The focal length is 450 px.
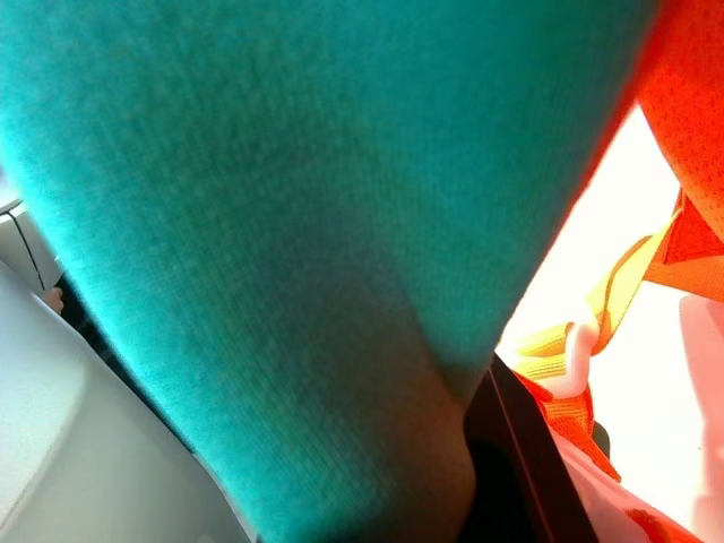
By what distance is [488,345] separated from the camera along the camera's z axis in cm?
6.4

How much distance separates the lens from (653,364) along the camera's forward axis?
233 millimetres

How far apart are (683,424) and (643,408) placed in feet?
0.060

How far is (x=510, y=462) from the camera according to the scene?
60 millimetres

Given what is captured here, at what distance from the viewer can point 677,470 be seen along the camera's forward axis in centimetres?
20.5

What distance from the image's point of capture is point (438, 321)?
0.063 metres

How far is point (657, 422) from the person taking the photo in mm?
219

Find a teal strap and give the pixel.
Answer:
(284, 226)

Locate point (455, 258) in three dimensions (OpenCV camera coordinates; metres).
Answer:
(0.013, -0.002, 0.061)

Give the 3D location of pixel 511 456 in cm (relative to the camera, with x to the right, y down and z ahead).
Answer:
(2.1, 2.5, 6.0)

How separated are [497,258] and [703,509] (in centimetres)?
21.4

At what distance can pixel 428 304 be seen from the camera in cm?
6.3

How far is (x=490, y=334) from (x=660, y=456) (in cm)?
21.1

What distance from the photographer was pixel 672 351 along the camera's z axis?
0.752 feet
